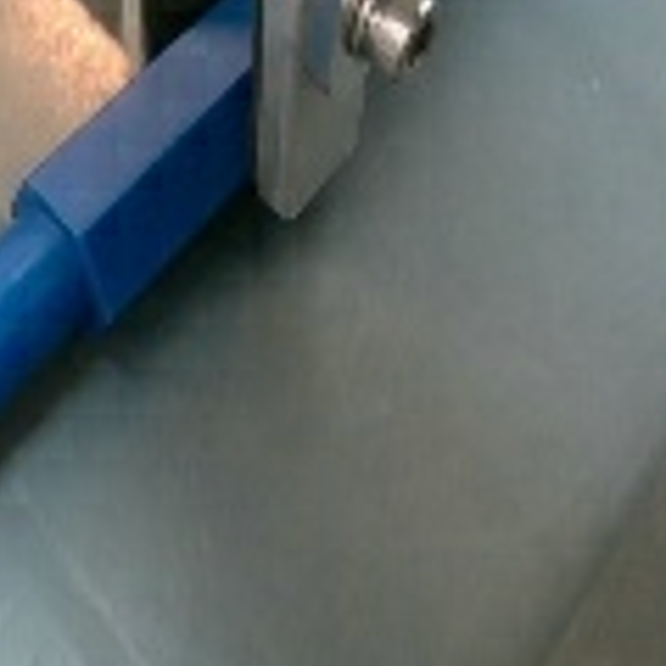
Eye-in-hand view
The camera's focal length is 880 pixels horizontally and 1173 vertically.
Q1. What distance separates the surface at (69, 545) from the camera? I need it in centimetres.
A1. 12.0

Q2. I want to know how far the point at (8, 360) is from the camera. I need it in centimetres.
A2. 12.5

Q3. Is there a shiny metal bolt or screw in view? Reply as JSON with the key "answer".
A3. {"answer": "yes"}

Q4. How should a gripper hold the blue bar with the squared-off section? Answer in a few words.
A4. Grip across its flat sides.

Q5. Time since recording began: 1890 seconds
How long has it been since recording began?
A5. It has been 1890 seconds since recording began.

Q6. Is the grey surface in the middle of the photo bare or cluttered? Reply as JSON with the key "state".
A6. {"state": "bare"}

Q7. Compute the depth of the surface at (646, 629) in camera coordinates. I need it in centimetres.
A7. 11.4

